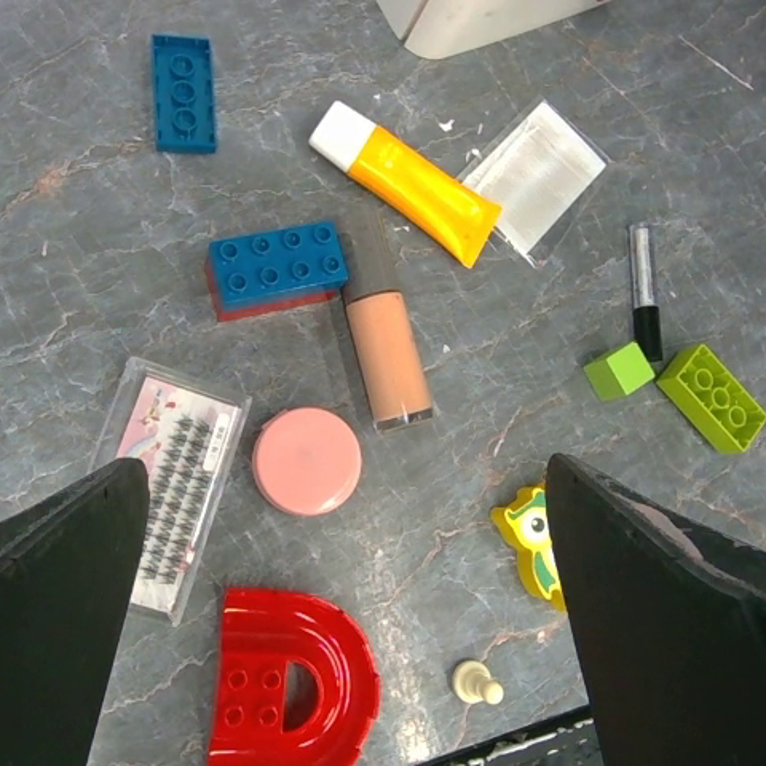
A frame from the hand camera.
If an object sitting exactly at the photo's centre swapped places with the green cube at (621,371), which way would that object move, left or right?
right
From the camera's viewpoint, on which side of the green cube at (621,371) is the pink disc located: left or right?
left
